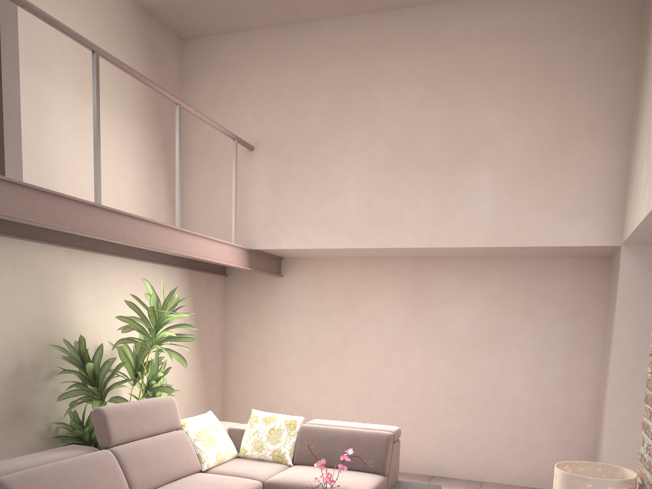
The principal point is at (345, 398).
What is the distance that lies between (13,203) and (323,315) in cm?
347

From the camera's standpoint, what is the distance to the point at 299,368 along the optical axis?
6.40 meters

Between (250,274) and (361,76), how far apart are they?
2.32m

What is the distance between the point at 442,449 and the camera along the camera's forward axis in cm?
597

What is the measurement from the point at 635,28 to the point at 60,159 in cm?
453

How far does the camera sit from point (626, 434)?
469cm

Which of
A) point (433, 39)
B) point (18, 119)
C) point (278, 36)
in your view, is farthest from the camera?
point (278, 36)

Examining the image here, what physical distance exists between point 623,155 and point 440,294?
197 cm

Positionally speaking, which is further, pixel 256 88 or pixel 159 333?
pixel 256 88

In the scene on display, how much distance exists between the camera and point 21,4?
3.10 metres

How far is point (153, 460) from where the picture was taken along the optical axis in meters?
3.89

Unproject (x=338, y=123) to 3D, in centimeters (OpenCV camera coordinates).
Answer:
(-7, -251, 528)

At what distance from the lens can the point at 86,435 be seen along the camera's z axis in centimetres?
440

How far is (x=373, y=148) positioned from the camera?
17.0 feet

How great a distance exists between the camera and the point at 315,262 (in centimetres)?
621

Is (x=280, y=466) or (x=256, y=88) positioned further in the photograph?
(x=256, y=88)

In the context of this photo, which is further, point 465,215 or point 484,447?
point 484,447

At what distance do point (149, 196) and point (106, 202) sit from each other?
1.98 feet

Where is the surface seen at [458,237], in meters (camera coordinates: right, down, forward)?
(0.99, -1.40, 5.04)

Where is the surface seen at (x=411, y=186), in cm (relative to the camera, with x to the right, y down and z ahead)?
(59, -189, 512)

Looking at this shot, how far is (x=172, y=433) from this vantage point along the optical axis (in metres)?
4.23

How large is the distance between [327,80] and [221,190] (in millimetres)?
1435

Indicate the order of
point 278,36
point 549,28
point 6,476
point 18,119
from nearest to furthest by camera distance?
1. point 6,476
2. point 18,119
3. point 549,28
4. point 278,36
